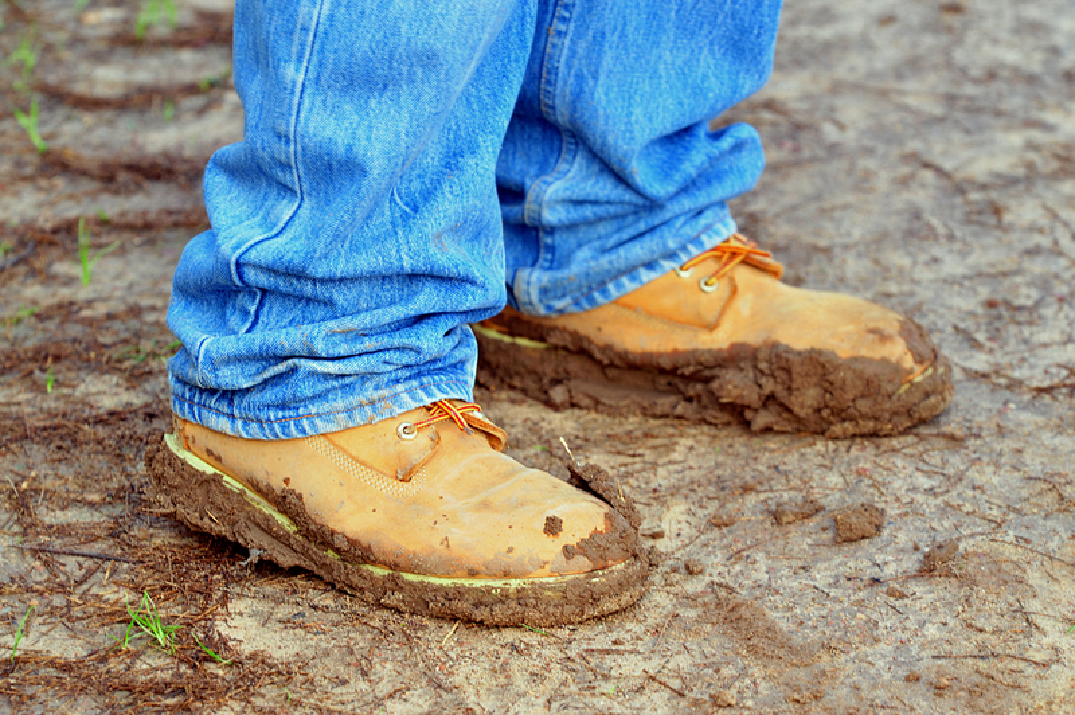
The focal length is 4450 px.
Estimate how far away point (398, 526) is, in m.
2.855
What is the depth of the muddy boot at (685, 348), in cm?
302.6
